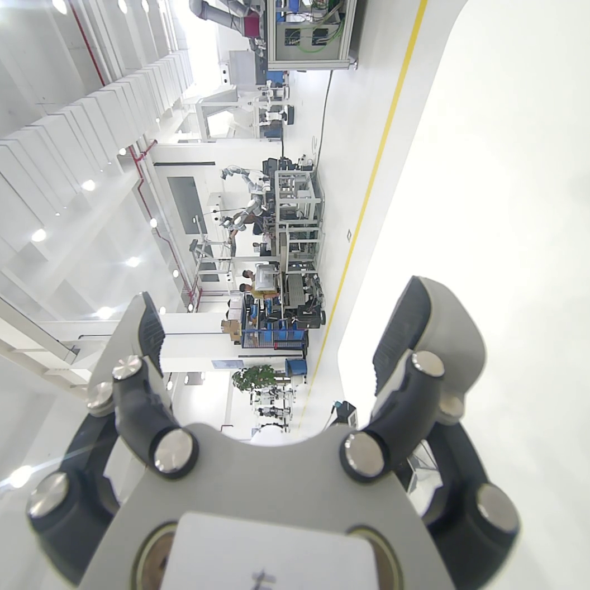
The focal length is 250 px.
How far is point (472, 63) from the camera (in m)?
0.318
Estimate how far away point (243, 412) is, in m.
6.973
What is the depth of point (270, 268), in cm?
482.2
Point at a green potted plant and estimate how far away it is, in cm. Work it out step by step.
Location: (253, 377)
Endpoints: (233, 382), (274, 374)
Size in pixels = √((274 − 233)² + (382 − 374)²) = 42 px
Real size ≈ 108.1 cm
Distance from the camera = focal length × real size / size in pixels = 250 × 108.1 / 42 = 643.5 cm
